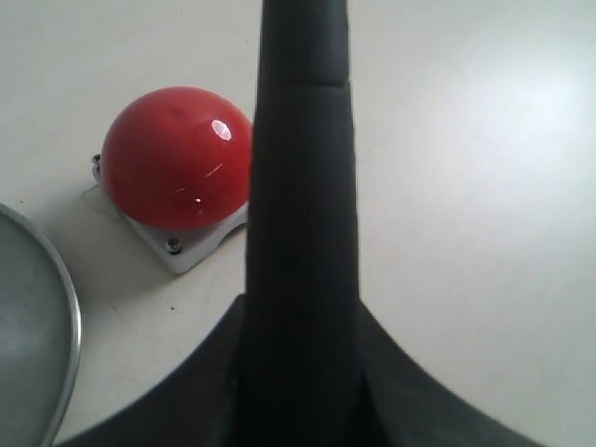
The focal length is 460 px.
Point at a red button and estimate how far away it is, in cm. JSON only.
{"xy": [177, 153], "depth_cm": 23.5}
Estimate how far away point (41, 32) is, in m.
0.359
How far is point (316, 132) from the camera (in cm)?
7.5
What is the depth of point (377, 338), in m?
0.089
